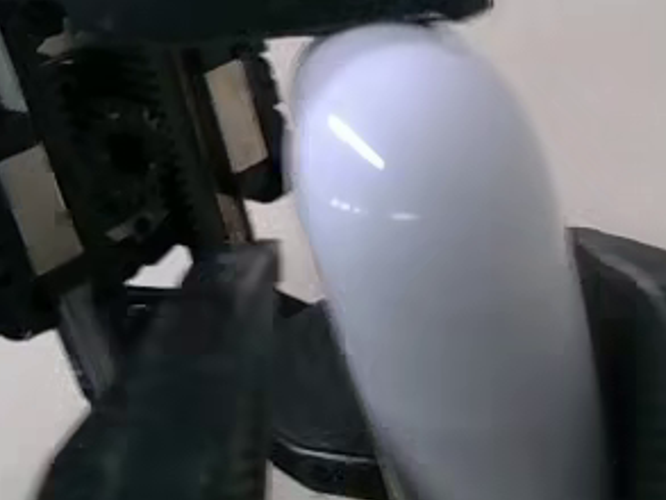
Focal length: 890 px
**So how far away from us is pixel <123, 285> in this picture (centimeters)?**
about 15.8 cm

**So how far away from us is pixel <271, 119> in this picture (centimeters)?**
about 16.4 cm

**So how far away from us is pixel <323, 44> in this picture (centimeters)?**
about 8.6 cm

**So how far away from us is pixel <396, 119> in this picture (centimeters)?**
about 7.2 cm

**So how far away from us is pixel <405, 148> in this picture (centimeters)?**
about 7.0 cm

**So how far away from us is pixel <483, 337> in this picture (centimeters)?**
about 7.0 cm

